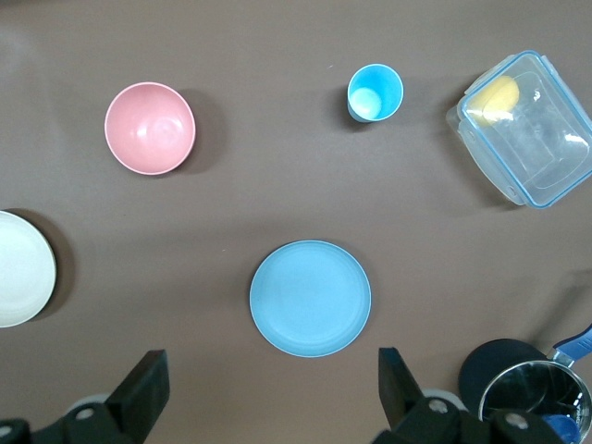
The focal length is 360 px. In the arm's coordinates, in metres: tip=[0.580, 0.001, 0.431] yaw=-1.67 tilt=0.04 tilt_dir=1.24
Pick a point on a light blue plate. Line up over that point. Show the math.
Light blue plate: at (309, 287)
Where the gripper would land: (298, 230)
Offset right in the image ~ 0.017 m
Offset up in the image ~ -0.097 m
Image right, in the arm's axes = (cos(yaw), sin(yaw)) = (cos(-1.67), sin(-1.67)) = (-0.099, -0.995)
Image up, in the arm's axes = (-sin(yaw), cos(yaw)) = (0.995, -0.099)
Move = offset right * image right + offset up * image up = 0.017 * (-0.099, -0.995) + (-0.097) * (0.995, -0.099) = (-0.098, -0.007) m
Target = tip + move = (0.580, 0.001) + (-0.098, -0.007) = (0.482, -0.006) m
Distance to move = sqrt((-0.098)**2 + (-0.007)**2) = 0.098 m
Lined up to begin with (within 0.02 m)? 0.098 >= 0.02, so no
